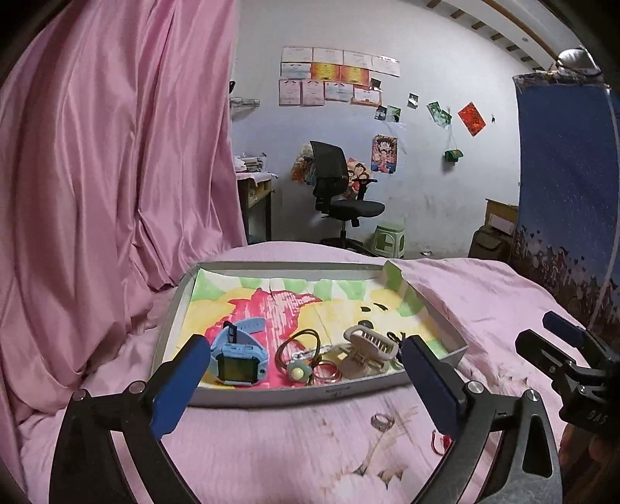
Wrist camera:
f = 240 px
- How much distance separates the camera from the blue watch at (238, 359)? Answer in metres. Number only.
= 0.191
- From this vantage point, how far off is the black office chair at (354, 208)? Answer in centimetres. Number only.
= 164.9
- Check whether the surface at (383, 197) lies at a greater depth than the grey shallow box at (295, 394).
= yes
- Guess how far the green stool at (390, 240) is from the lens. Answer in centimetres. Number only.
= 198.7
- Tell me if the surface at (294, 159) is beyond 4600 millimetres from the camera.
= no
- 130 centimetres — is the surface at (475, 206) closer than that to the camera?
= no
